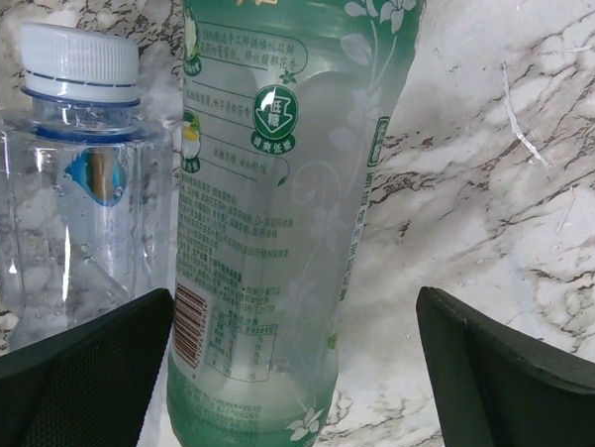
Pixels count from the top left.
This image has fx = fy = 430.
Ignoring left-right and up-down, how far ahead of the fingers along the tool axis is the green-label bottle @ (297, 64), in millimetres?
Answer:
10 mm along the approach axis.
